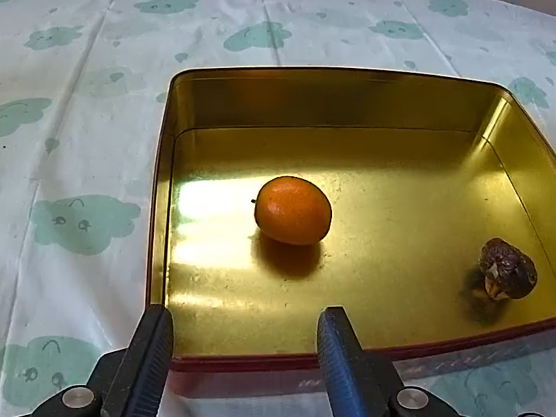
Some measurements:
(1) The orange seen at (292, 209) wider than 1.6 cm? Yes or no?
Solution: Yes.
(2) Someone wants to drag the gold tray seen at (552, 166) to the orange seen at (292, 209). Do they drag it right or left in the picture?
Solution: Left.
(3) Moving the orange seen at (292, 209) toward the dried shiitake mushroom seen at (507, 268): is that a move to the left or to the right in this view?
Solution: Right.
(4) Picture-wise, does getting the gold tray seen at (552, 166) to the dried shiitake mushroom seen at (507, 268) require moving it down or up?
Solution: Down.
